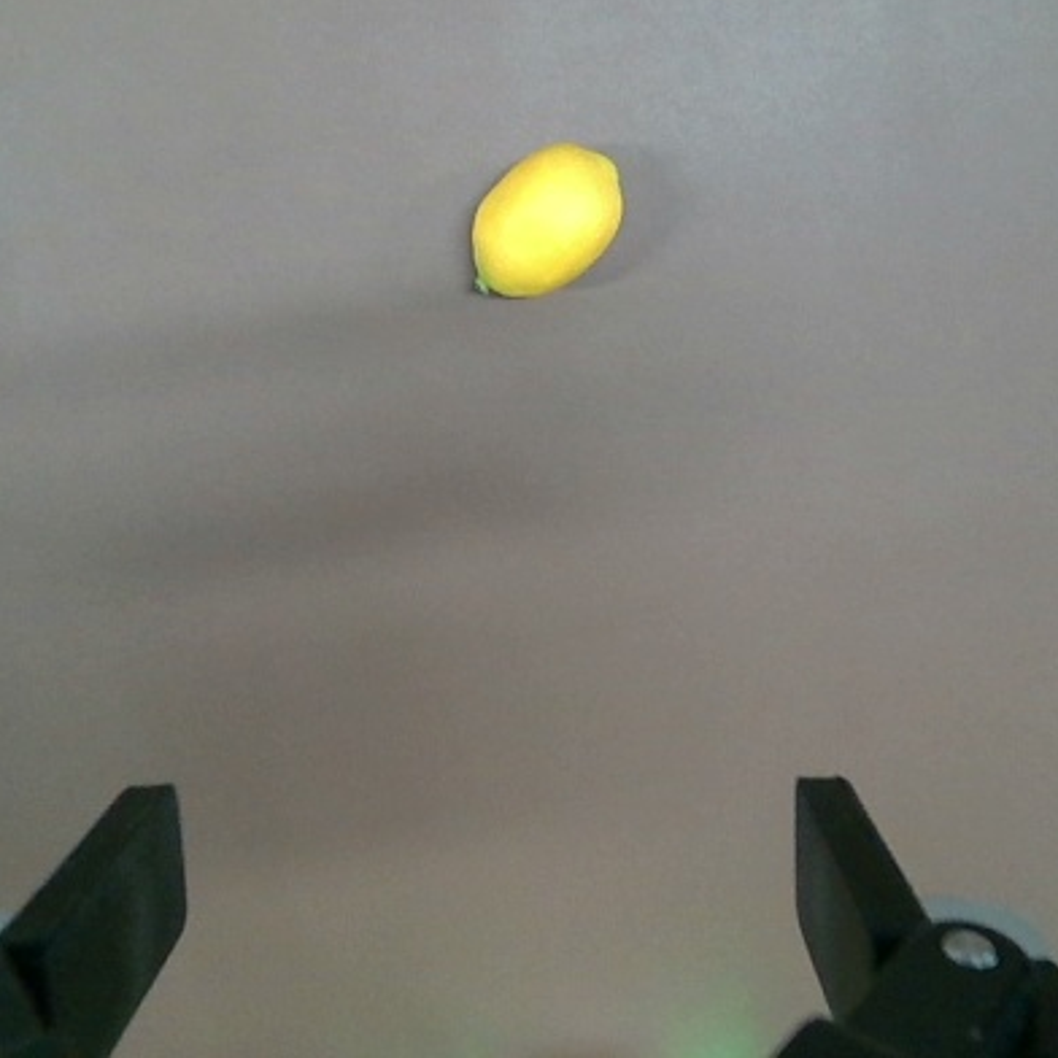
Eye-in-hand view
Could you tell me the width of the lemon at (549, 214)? It's about 7.1 centimeters across.
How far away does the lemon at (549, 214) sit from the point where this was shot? 50.5 centimeters from the camera.
